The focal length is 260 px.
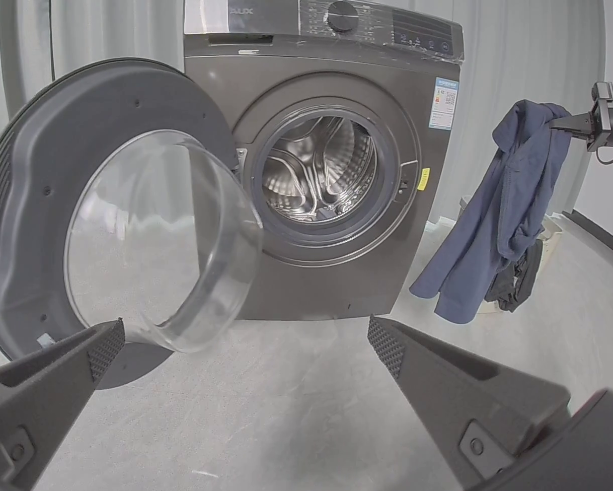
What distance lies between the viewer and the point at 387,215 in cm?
65.4

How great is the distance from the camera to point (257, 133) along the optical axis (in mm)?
486

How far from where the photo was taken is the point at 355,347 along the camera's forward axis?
0.792m

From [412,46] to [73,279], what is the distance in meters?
0.658

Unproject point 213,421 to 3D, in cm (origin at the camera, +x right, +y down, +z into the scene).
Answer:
(-19.0, 42.1, 54.1)

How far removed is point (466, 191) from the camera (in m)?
1.408

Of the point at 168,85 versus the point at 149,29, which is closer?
the point at 168,85

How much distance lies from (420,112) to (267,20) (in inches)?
14.55

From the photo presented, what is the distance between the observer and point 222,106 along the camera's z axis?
17.02 inches

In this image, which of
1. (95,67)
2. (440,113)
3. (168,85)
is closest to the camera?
(95,67)

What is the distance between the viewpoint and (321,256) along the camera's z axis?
0.684 m

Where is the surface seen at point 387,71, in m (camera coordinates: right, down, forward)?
(0.180, -0.332, 0.451)

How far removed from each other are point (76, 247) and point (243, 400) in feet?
1.866

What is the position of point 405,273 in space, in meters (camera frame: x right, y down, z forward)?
(0.291, 0.086, 0.781)

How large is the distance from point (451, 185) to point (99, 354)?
1.660 m

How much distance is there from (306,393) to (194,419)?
0.909 feet

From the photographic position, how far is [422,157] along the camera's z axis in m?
0.579

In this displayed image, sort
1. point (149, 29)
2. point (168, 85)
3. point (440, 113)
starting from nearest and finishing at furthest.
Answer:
point (168, 85)
point (440, 113)
point (149, 29)

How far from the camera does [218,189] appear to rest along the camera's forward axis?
368 mm

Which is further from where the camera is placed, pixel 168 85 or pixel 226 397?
pixel 226 397

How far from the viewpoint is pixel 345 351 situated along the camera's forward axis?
772mm

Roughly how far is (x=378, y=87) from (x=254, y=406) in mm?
762

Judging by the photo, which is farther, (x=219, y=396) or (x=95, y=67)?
(x=219, y=396)
